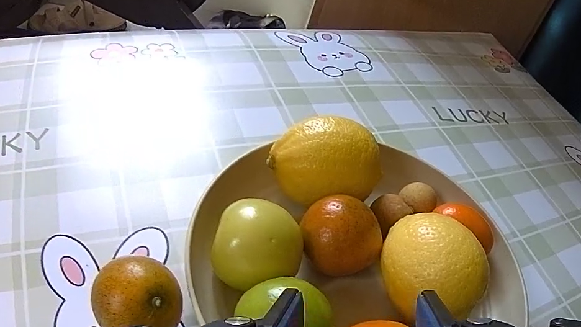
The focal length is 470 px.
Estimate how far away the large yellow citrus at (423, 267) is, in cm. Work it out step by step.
Actual size ≈ 5.4 cm
Edge pixels: (381, 270), (488, 263)
Size in pixels = √((488 - 381)² + (270 - 263)²) = 107 px
Distance = focal length · actual size / size in pixels = 470 · 5.4 / 107 = 23.7 cm
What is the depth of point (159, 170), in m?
0.267
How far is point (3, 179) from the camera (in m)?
0.219
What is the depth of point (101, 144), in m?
0.264
